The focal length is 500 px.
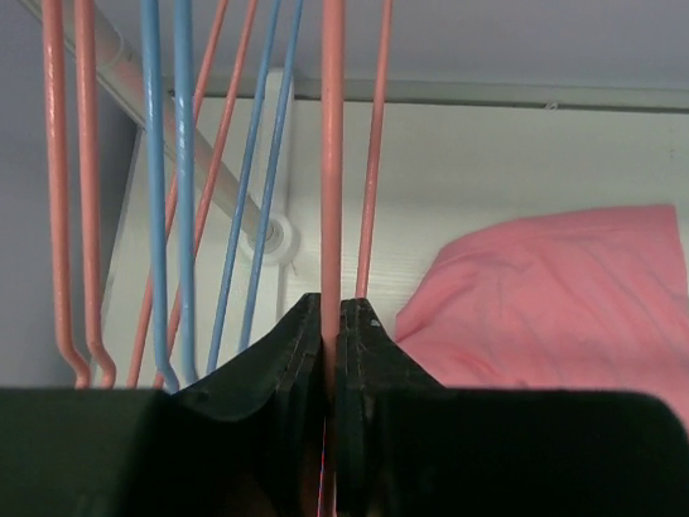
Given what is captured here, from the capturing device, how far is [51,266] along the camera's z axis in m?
0.482

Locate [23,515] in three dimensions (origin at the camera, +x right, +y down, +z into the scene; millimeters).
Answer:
(-19, 15, 29)

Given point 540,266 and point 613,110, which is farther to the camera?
point 613,110

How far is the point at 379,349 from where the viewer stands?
98 mm

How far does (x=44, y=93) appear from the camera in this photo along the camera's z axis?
46.0cm

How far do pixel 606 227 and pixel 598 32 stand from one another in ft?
0.604

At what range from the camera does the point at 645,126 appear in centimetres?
50.1

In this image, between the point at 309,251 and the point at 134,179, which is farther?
the point at 134,179

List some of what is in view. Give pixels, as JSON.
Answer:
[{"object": "hanger", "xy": [332, 129]}]

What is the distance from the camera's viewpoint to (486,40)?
47.3 cm

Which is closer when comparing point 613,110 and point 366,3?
point 366,3

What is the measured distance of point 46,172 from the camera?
0.468 m

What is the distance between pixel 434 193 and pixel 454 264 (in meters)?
0.079

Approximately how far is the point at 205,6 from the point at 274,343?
0.474 meters

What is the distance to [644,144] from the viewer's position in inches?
19.56

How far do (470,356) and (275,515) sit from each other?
1.370 ft

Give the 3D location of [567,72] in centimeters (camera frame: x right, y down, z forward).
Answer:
(23.3, -19.5, 50.5)

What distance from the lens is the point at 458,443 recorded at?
0.104 ft
